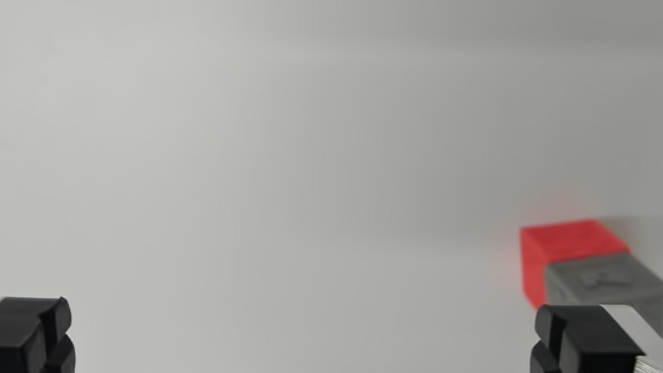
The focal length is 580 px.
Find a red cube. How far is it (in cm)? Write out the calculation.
Pixel: (561, 256)
Edges: (522, 272), (602, 224)
Apparent size = sqrt((602 - 522)^2 + (272 - 224)^2) = 93 px
Actual size ≈ 6.4 cm
Distance = focal length * actual size / apparent size = 580 * 6.4 / 93 = 39.9 cm
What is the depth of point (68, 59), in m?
0.40
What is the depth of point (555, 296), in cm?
36.8
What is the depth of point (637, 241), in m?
0.43
